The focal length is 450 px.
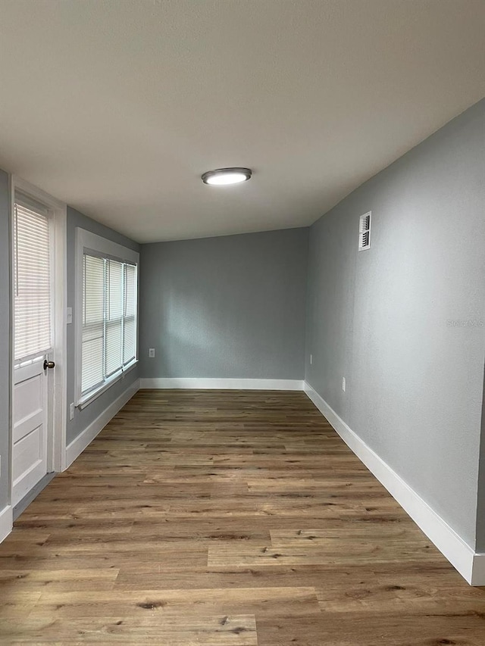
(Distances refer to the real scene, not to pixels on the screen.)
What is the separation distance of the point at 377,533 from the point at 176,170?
2354 mm

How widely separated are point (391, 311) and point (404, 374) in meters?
0.44

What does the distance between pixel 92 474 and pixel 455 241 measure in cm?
278

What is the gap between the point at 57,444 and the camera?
10.5ft

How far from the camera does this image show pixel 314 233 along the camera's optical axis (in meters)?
5.59

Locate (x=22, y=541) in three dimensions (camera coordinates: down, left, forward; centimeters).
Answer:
(114, 115, 232)

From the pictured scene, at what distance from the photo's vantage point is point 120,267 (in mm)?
4906

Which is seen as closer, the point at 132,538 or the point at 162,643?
the point at 162,643

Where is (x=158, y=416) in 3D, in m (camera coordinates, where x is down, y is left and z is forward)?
(0.99, 0.90, 4.73)

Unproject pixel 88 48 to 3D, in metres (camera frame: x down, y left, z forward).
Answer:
(-0.80, 0.45, 1.30)

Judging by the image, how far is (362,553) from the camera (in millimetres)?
2246

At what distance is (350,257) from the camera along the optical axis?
3.92m

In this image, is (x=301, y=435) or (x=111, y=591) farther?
(x=301, y=435)

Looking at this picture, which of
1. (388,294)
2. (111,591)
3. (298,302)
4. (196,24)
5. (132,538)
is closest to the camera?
(196,24)

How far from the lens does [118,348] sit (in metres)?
4.93

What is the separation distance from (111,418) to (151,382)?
4.97ft

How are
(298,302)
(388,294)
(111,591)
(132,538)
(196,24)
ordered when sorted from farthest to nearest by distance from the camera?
1. (298,302)
2. (388,294)
3. (132,538)
4. (111,591)
5. (196,24)

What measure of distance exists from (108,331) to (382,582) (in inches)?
132

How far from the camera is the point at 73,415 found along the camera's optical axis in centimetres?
343

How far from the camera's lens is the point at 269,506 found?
2.75m

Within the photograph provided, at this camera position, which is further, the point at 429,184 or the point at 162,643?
the point at 429,184

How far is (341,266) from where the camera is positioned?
4.23 m

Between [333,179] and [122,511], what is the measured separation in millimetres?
2672
